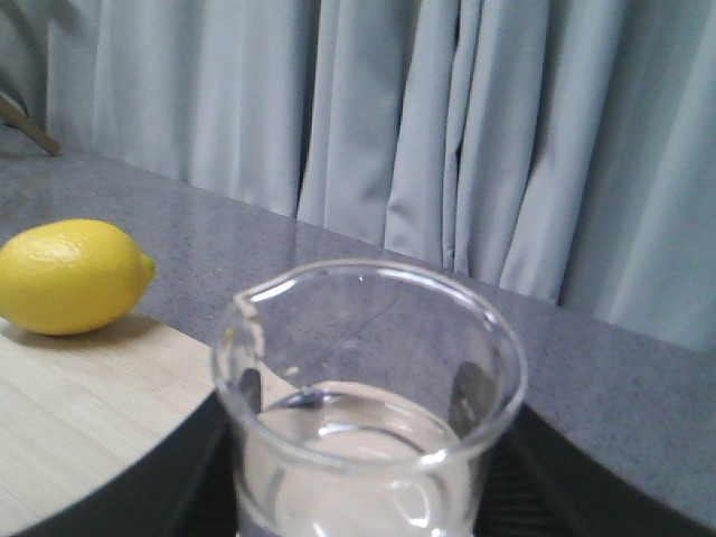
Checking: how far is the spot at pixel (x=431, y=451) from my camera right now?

Around 12.3 centimetres.

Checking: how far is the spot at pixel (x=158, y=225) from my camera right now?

Around 58.5 centimetres.

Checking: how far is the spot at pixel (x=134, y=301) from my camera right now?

Around 32.9 centimetres.

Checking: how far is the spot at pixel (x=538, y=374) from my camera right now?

Around 41.1 centimetres.

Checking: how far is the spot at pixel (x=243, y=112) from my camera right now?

Around 68.4 centimetres.

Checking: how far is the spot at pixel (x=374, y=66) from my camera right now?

Around 59.1 centimetres.

